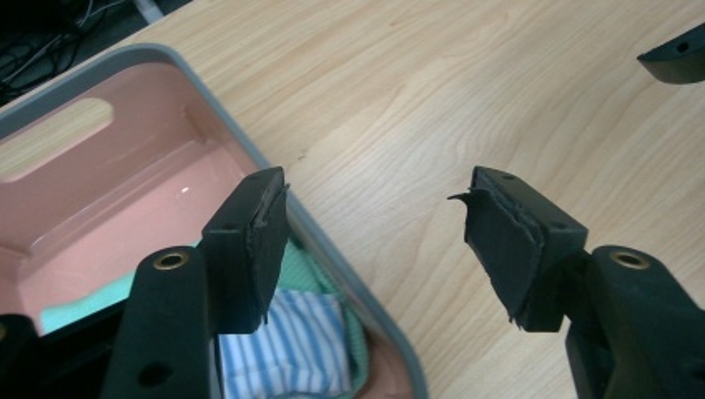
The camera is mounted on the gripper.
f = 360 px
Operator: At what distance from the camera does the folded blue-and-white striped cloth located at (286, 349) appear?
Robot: 6.9 inches
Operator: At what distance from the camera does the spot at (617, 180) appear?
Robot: 9.4 inches
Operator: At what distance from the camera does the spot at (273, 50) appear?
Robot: 13.2 inches
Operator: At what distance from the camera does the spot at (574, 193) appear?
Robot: 9.4 inches
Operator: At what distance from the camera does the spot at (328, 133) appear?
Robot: 11.2 inches
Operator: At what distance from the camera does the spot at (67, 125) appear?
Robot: 12.6 inches
